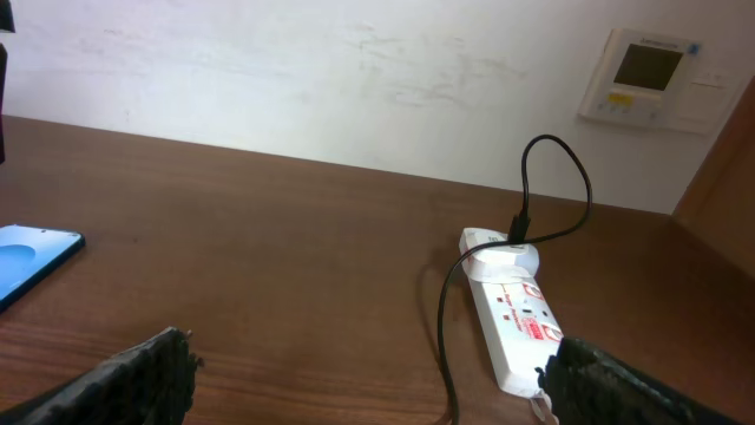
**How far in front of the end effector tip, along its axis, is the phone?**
I'd say 21.5 cm.

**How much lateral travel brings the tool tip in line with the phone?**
My estimate is 29.8 cm to the left.

